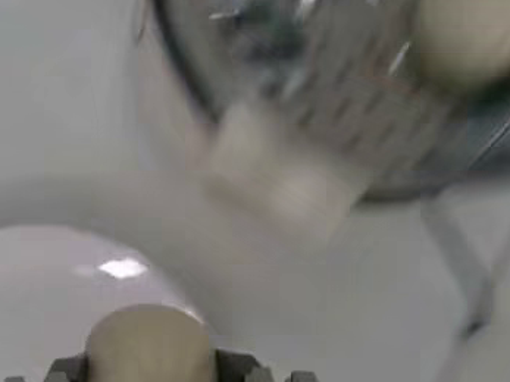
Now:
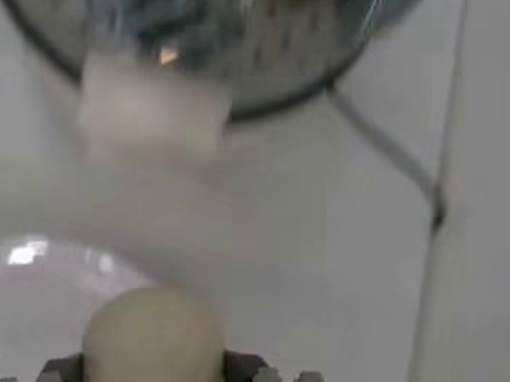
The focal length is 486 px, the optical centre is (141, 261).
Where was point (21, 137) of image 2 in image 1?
[100, 120]
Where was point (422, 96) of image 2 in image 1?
[500, 200]
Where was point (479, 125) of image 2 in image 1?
out of view
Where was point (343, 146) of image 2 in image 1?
[410, 226]
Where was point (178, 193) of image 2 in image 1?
[239, 225]
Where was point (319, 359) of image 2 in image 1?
out of view
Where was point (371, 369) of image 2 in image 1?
out of view
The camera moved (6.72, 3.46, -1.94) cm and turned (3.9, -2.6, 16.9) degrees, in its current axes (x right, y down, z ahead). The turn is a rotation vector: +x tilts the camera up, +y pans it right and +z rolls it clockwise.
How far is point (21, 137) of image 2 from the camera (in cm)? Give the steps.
Same point in image 1: (100, 120)
Lens distortion: small
With the camera's turn undone = (100, 120) rotated by (-3.9, 2.6, -16.9) degrees = (89, 170)
Parallax in x = 89 - 21 = 68 px
Pixels from centre = 89 - 141 = -52 px
Depth = (focal length · move right - pixels from centre · move ahead) / parallax = (486 · 6.72 - (-52) · (-1.94)) / 68 = (3265.92 - 100.88) / 68 = 3165.04 / 68 = 46.5 cm
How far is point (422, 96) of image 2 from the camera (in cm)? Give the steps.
Same point in image 1: (500, 200)
Lens distortion: small
With the camera's turn undone = (500, 200) rotated by (-3.9, 2.6, -16.9) degrees = (500, 125)
Parallax in x = 500 - 422 = 78 px
Pixels from centre = 500 - 141 = 359 px
Depth = (focal length · move right - pixels from centre · move ahead) / parallax = (486 · 6.72 - 359 · (-1.94)) / 78 = (3265.92 - (-696.46)) / 78 = 3962.38 / 78 = 50.8 cm
